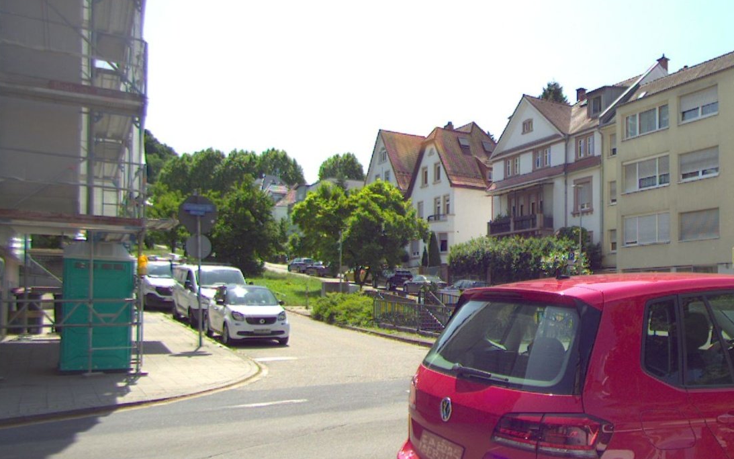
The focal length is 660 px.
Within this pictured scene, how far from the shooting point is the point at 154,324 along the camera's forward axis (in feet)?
68.4

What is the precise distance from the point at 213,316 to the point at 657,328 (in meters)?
16.2

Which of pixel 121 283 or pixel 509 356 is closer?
pixel 509 356

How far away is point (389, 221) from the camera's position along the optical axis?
34.5 meters

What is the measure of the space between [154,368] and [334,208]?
2464 cm

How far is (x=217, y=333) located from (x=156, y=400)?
34.5 ft

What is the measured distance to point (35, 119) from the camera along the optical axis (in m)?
12.1

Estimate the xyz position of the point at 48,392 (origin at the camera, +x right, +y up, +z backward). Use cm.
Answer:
(-437, -220, -993)

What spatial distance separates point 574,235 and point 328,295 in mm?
20547

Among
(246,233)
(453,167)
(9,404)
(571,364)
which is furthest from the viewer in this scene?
(453,167)

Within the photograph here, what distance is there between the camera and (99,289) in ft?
41.5

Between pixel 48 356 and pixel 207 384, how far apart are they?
4888 mm

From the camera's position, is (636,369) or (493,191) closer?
(636,369)

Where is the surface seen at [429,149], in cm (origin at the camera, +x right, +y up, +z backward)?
(599, 716, -6271)

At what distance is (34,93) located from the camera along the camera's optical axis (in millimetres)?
12040

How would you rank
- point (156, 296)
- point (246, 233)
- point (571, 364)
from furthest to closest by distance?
point (246, 233) > point (156, 296) > point (571, 364)

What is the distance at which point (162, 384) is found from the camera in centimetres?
1048

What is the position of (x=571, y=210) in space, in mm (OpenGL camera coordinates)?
(13939, 1355, -43886)

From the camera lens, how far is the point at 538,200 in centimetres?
4633

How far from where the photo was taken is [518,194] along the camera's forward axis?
49751 millimetres

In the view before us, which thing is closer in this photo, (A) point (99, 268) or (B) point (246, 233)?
(A) point (99, 268)

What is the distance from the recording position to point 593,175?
138 ft

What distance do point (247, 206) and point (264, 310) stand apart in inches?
1339
